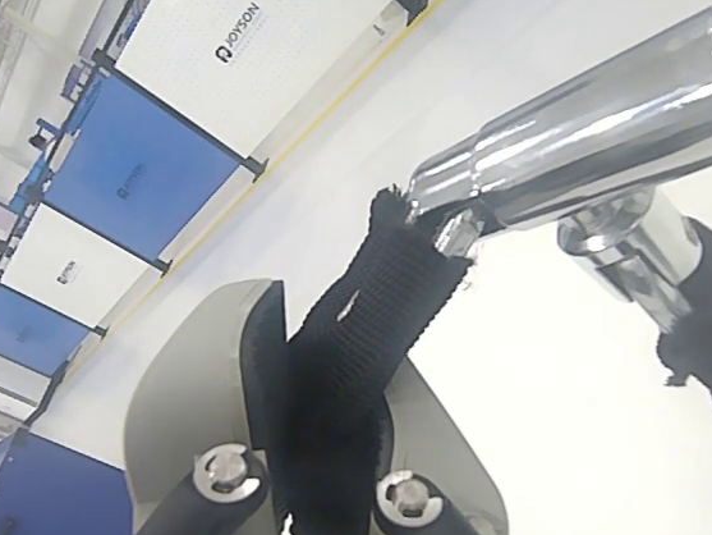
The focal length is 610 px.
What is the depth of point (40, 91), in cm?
487.0
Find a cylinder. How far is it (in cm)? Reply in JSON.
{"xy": [678, 104], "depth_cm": 8.2}
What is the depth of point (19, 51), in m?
4.704
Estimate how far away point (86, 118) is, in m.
3.892
